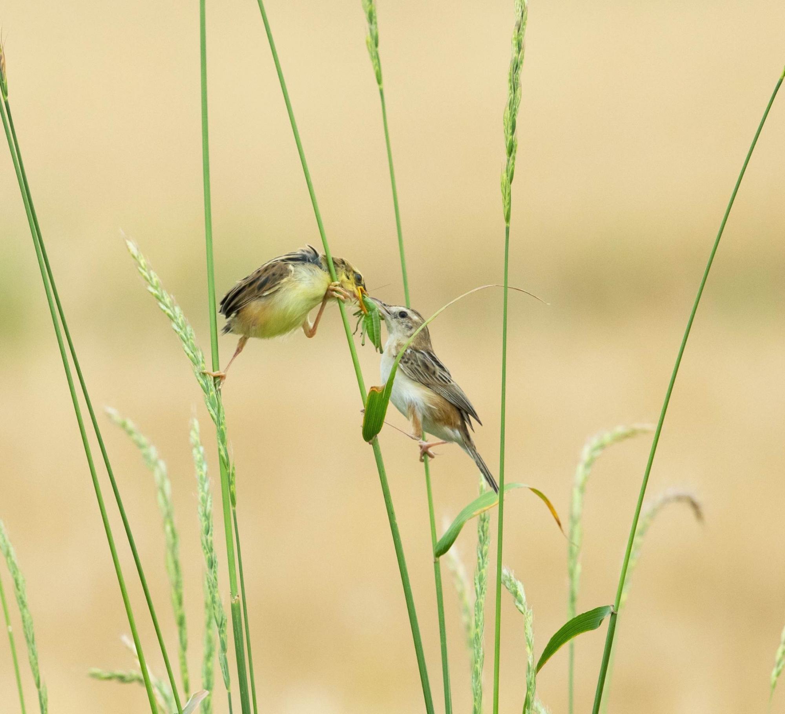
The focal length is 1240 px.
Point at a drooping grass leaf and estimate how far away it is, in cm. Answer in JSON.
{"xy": [386, 390], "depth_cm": 61.7}
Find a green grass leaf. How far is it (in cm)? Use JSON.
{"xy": [479, 509], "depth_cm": 63.2}
